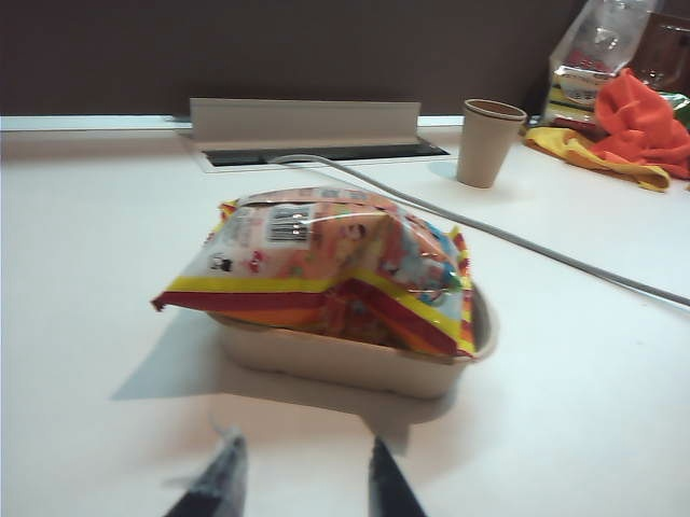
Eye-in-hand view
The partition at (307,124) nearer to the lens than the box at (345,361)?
No
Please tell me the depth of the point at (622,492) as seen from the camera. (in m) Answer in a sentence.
In camera coordinates, the point at (622,492) has a depth of 0.273 meters.
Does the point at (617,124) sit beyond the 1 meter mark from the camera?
No
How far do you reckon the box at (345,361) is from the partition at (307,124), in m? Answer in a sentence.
The actual distance between the box at (345,361) and the partition at (307,124) is close to 0.506 meters.
